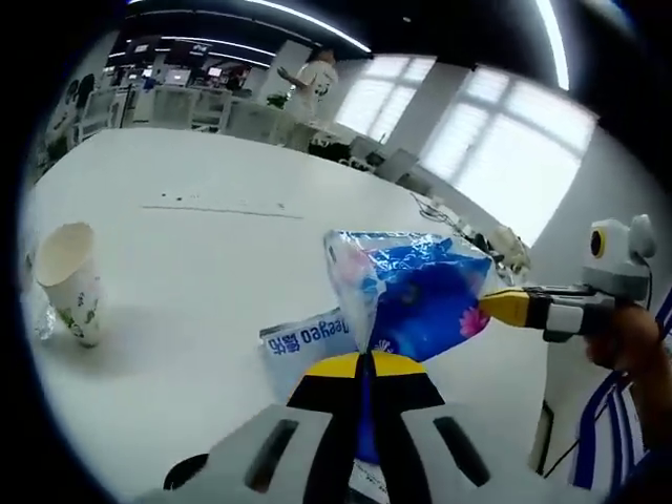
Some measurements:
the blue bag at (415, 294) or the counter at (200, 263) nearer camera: the blue bag
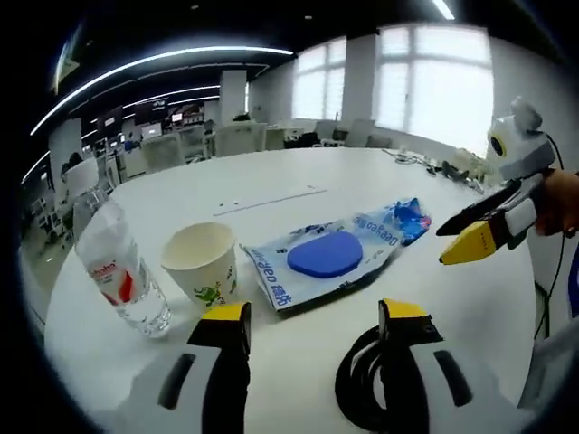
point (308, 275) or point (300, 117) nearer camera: point (308, 275)
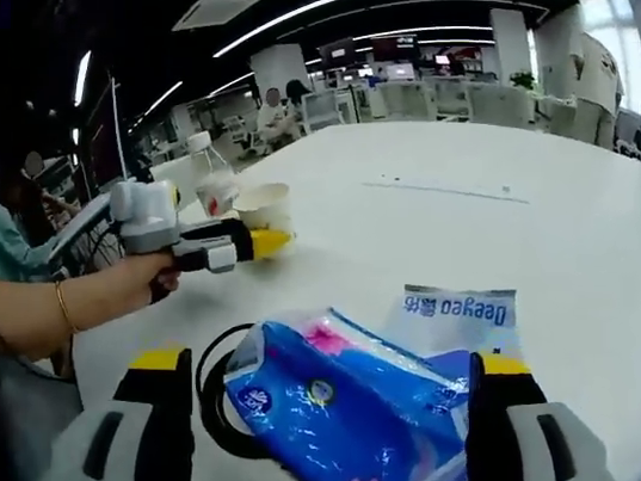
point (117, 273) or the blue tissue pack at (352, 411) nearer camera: the blue tissue pack at (352, 411)
